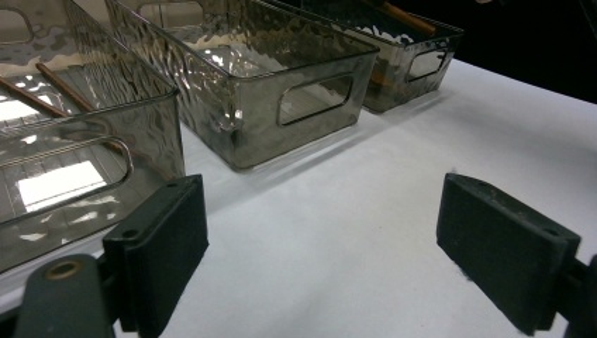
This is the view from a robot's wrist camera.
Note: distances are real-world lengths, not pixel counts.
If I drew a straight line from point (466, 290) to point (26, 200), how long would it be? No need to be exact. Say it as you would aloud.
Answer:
Two hundred seventy-three millimetres.
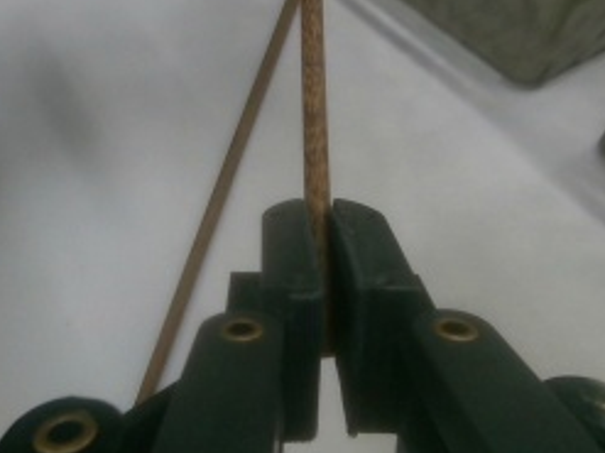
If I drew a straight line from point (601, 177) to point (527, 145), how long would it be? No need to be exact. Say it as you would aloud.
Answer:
Twenty-nine millimetres.
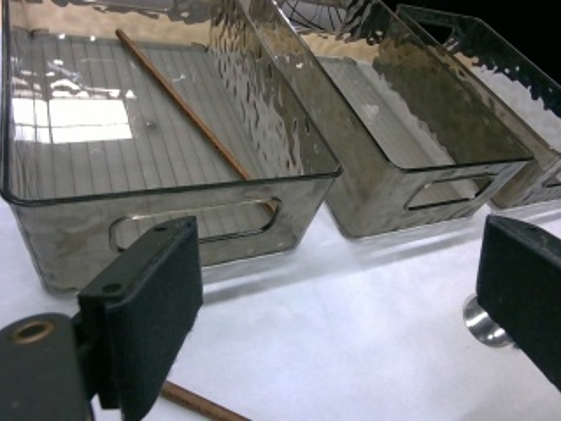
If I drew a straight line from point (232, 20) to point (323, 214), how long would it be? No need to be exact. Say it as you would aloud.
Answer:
One hundred eighty-four millimetres.
